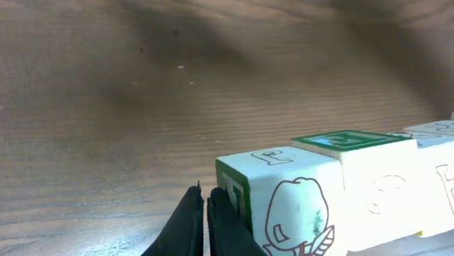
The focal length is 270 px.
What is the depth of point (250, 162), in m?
0.09
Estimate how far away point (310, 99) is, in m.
0.28
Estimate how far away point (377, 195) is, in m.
0.09
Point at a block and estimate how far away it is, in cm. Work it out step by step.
Position in the image: (282, 183)
Edges: (231, 201), (343, 201)
Size in pixels = 343 − 231 = 112 px
Actual size ≈ 3.3 cm
Depth = focal length × actual size ÷ size in pixels = 270 × 3.3 ÷ 112 = 8.0 cm
